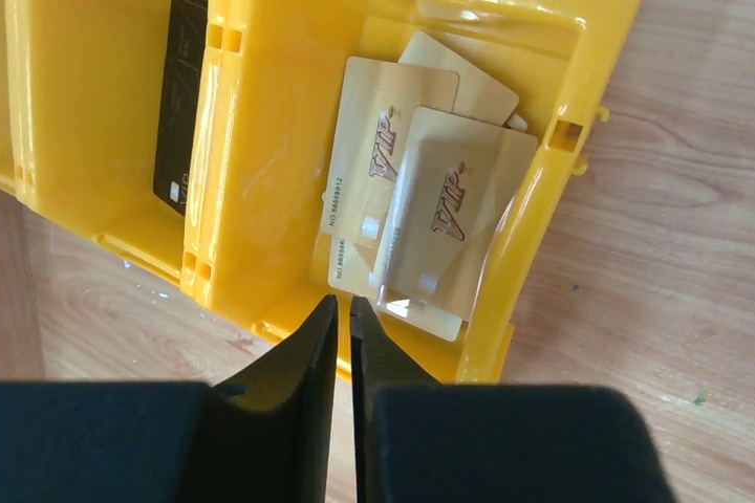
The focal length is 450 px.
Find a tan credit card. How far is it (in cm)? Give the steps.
Pixel: (388, 88)
Edge pixels: (373, 247), (403, 65)
Span in pixels = √((403 - 373)² + (247 - 65)²) = 184 px
Physical span ≈ 8.4 cm
Distance from the camera = focal length · physical span / span in pixels = 450 · 8.4 / 184 = 20.5 cm
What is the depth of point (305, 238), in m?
0.234
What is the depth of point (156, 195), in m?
0.284
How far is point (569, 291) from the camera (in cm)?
19.8
